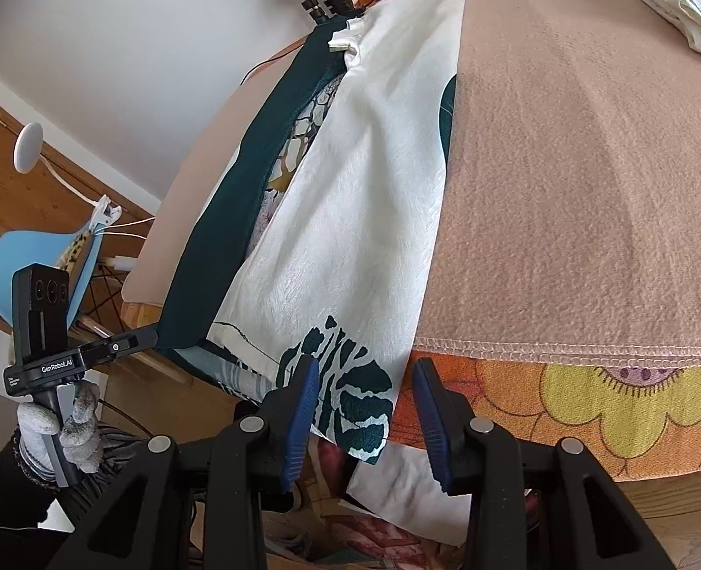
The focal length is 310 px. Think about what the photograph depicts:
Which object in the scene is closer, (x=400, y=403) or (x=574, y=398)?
(x=574, y=398)

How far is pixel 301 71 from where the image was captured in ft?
1.122

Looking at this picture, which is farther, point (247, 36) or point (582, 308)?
point (247, 36)

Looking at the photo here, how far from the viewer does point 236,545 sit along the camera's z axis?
4.0cm

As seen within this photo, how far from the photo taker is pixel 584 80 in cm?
12.8

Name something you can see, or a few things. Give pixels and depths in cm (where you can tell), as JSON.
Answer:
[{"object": "floor", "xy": [689, 519]}, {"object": "white crinkled garment", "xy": [364, 209], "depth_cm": 16.2}]

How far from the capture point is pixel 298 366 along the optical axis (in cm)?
10.9

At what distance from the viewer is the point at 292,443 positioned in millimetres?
75

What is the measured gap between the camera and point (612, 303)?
0.090 m

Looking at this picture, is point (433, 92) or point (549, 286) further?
point (433, 92)

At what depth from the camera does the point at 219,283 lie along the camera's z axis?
0.224 meters

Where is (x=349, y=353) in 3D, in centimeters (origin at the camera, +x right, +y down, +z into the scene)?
(-0.1, 2.9, 13.1)

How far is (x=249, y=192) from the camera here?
254 millimetres

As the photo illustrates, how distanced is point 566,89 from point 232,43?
2.427 ft

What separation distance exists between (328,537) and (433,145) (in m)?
0.562

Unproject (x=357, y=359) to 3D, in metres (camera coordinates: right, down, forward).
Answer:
(0.003, 0.031, 0.126)

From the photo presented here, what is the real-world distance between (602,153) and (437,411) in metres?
0.150

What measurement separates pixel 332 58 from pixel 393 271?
31.8 centimetres
